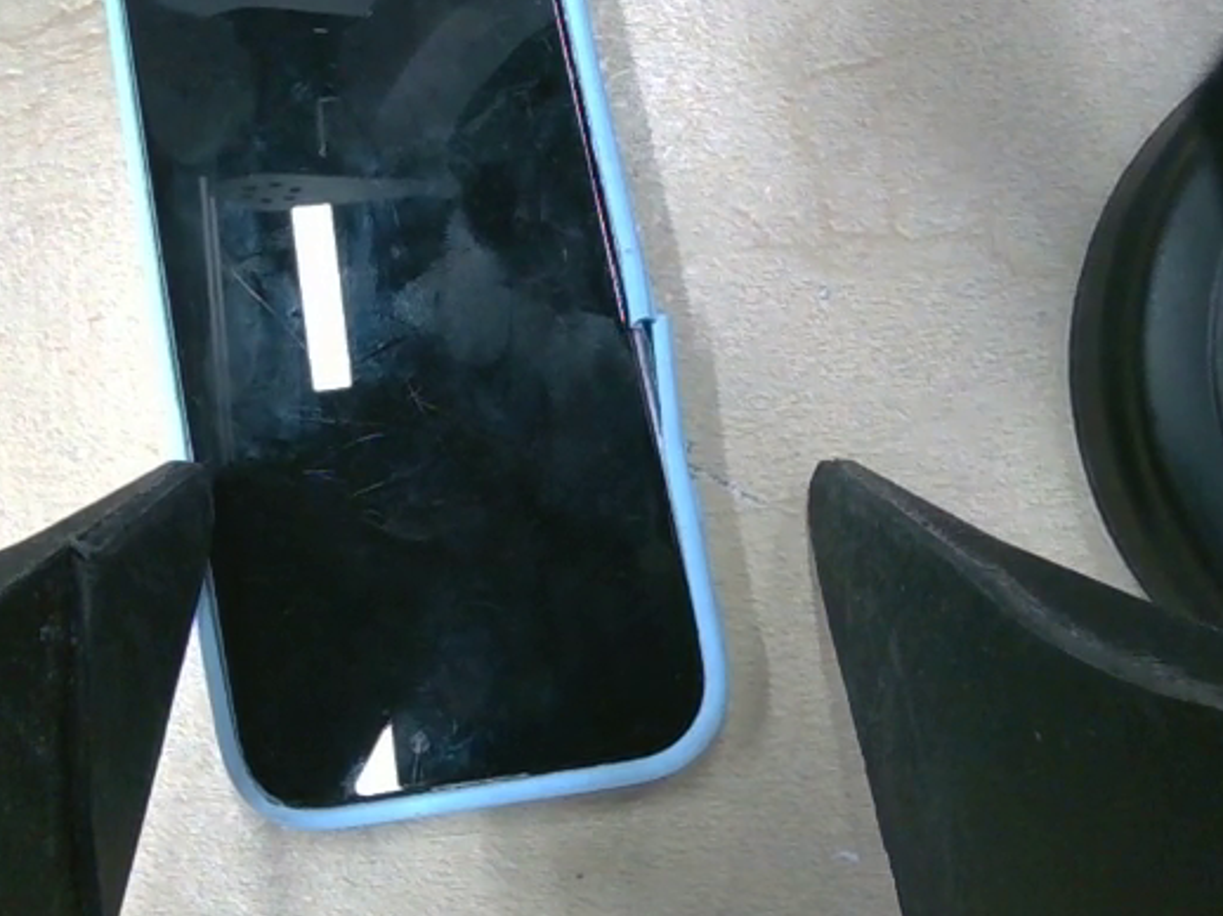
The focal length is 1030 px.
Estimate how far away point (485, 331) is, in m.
0.159
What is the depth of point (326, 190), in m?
0.165
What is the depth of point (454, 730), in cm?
15.3
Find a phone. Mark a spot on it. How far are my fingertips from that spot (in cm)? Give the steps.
Where the fingertips would meet: at (506, 481), depth ≈ 15.0 cm
Phone: at (459, 619), depth ≈ 15.5 cm
Forward = object depth - fingertip depth = 15.5 - 15.0 = 0.5 cm
Right of the fingertips ≈ -0.7 cm
Down from the fingertips ≈ 2.2 cm
Straight-line distance = sqrt(forward^2 + right^2 + down^2) = sqrt(0.5^2 + (-0.7)^2 + 2.2^2) = 2.4 cm
